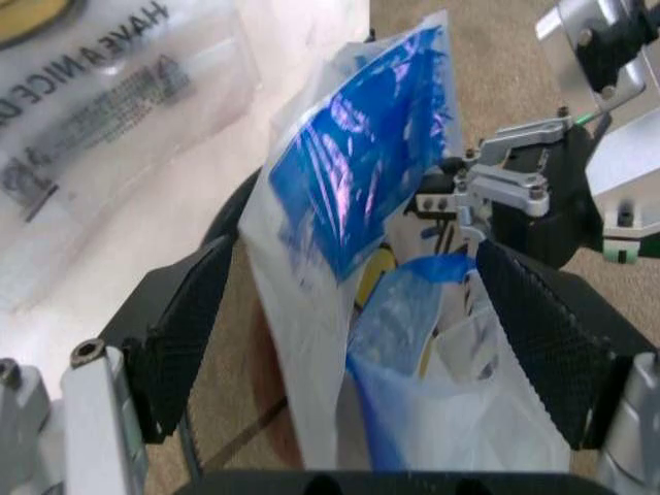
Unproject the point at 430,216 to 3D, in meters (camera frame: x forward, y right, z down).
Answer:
(0.226, 0.069, -0.017)

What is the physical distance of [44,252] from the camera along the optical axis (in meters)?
0.346

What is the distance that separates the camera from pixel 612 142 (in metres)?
0.149

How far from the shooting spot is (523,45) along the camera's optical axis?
2.332 feet

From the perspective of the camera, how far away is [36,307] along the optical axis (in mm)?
379

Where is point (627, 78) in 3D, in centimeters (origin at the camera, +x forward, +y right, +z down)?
(13.5, 12.1, -5.2)

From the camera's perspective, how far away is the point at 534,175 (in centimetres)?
16.5

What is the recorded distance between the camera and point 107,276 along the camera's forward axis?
43.9 cm

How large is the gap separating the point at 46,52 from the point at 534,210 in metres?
0.372

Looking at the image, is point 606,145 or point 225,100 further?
point 225,100

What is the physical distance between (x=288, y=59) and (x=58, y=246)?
374mm

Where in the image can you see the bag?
(351,205)

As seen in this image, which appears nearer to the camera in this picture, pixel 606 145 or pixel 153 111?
pixel 606 145

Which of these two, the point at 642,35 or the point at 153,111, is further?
the point at 153,111

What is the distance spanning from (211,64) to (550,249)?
34.6cm

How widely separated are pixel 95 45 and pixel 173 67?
6.8cm

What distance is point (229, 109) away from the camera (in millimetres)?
408

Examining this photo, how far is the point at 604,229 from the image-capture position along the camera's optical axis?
0.151 metres
